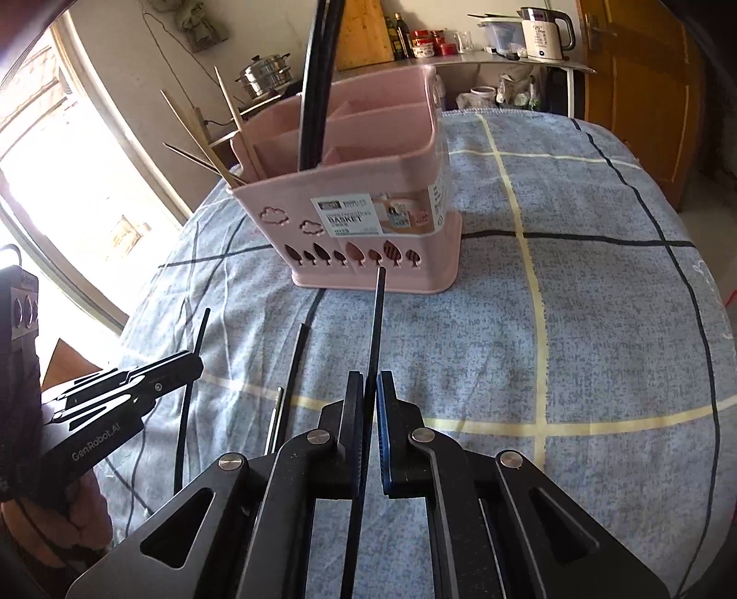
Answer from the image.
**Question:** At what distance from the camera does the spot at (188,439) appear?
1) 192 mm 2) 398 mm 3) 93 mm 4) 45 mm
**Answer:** 1) 192 mm

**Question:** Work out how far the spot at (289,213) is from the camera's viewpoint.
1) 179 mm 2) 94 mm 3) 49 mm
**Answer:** 1) 179 mm

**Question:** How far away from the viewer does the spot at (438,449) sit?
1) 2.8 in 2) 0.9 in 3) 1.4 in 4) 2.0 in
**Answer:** 1) 2.8 in

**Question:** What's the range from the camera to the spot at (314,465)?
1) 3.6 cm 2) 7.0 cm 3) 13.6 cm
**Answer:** 2) 7.0 cm

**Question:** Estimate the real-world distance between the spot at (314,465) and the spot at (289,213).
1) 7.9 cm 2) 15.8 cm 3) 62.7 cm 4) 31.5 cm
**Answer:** 2) 15.8 cm

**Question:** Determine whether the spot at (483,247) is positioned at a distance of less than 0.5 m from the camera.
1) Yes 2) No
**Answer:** 1) Yes

